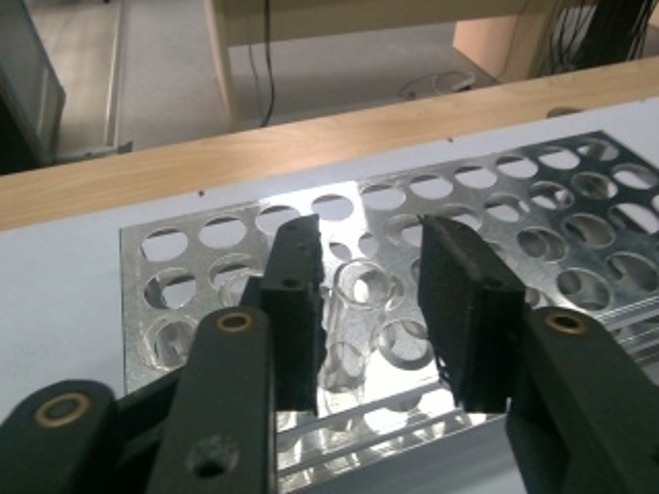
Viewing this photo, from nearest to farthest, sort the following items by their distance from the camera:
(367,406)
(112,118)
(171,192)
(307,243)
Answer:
1. (307,243)
2. (367,406)
3. (171,192)
4. (112,118)

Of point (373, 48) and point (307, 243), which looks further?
point (373, 48)

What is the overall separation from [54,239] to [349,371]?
0.781 ft

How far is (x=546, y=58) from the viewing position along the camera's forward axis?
1.649 m

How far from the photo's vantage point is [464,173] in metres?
0.208

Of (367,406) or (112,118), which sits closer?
(367,406)

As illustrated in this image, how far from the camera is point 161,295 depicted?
15.9 cm

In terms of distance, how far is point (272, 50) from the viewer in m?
2.129

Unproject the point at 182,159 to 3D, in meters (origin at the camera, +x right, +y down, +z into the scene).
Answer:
(-0.126, -0.075, 0.381)

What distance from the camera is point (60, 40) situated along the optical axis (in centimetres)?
234.1

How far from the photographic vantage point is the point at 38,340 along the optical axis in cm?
23.1

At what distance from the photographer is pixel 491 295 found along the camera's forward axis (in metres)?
0.077

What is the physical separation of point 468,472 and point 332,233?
115 millimetres

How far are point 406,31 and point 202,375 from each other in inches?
99.81

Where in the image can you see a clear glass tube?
(355, 326)

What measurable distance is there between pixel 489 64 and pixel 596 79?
1580mm

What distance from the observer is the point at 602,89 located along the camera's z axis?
0.465 metres

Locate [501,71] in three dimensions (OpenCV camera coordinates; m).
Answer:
(0.703, -0.721, 1.828)
